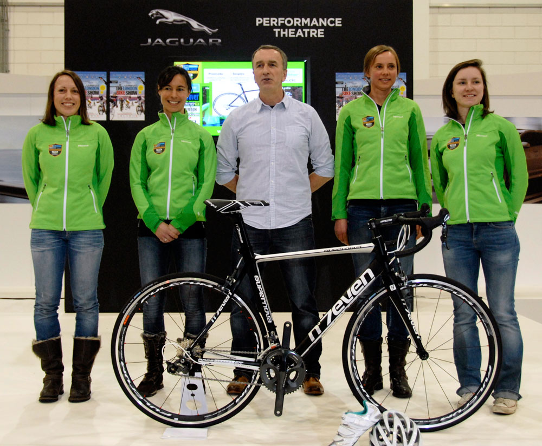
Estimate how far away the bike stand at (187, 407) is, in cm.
239.6
